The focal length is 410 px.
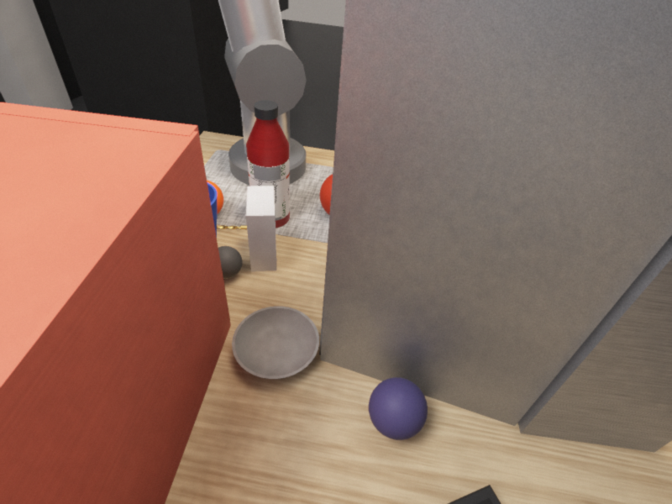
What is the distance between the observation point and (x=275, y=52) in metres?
0.56

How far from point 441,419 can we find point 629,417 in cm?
16.7

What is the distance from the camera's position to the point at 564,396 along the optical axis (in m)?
0.36

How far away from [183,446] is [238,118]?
2192 millimetres

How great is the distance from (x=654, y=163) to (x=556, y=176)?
48 mm

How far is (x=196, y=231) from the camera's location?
0.35 meters

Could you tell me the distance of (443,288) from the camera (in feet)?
1.10

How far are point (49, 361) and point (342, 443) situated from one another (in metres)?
0.29

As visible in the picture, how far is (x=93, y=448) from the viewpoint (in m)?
0.23

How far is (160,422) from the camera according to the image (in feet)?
1.05

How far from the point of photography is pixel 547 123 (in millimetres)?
231

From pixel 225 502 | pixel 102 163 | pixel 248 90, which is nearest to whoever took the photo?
pixel 102 163

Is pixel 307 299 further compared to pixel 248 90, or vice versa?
pixel 248 90

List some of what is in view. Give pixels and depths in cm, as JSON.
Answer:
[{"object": "box", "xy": [261, 228], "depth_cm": 50.8}, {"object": "ball", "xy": [229, 261], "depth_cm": 51.9}, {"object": "bottle", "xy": [270, 158], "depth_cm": 54.4}, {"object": "bowl", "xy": [275, 342], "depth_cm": 47.4}]

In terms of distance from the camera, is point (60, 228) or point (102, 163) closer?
point (60, 228)

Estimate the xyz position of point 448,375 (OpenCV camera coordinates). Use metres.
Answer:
(0.110, 0.122, 0.407)

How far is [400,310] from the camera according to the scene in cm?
36.9

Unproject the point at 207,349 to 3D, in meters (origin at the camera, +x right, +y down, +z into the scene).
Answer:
(-0.129, 0.098, 0.416)
